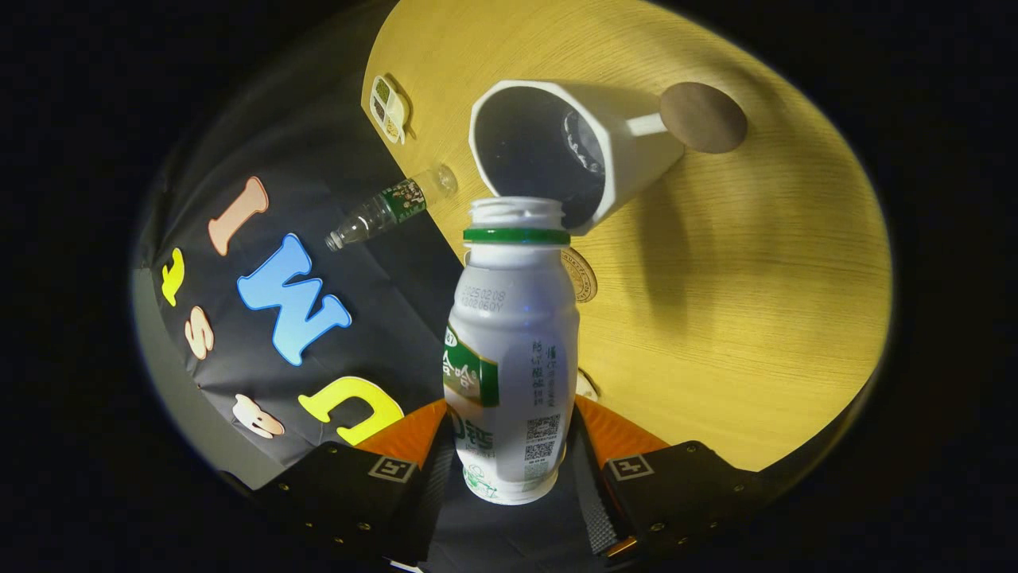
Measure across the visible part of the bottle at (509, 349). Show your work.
Real size: about 4.9 cm
Edge pixels: (445, 348), (577, 352)
Apparent size = sqrt((577 - 445)^2 + (352 - 348)^2) = 132 px
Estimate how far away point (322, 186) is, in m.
0.550
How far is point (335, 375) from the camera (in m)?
0.573
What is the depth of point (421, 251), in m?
0.697
